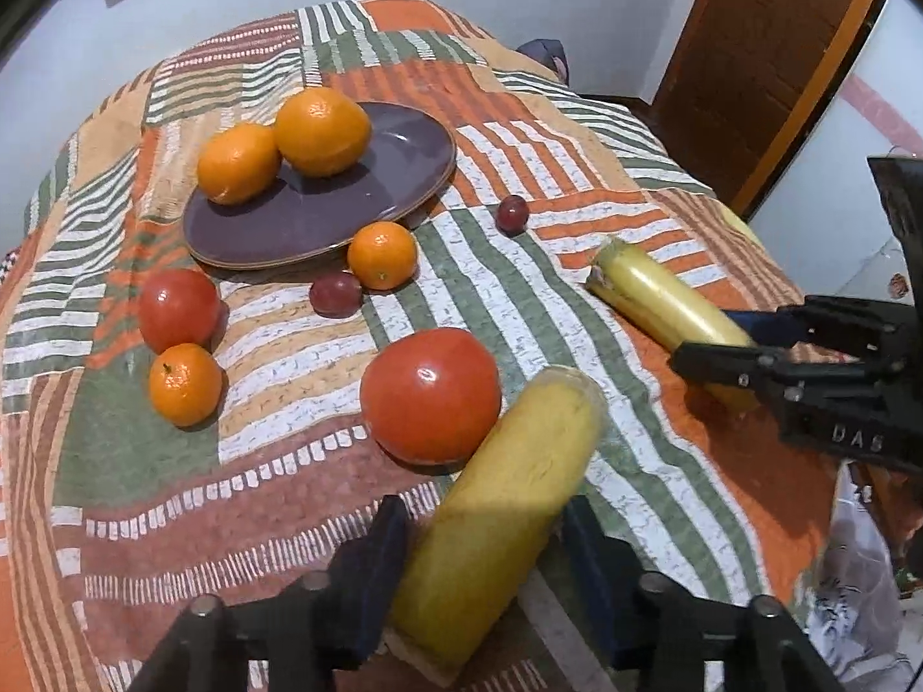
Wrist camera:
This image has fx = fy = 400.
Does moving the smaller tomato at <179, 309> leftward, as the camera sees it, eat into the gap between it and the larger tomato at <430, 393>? No
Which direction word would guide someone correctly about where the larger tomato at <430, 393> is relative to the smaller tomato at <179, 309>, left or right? Right
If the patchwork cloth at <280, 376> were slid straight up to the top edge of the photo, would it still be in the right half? No
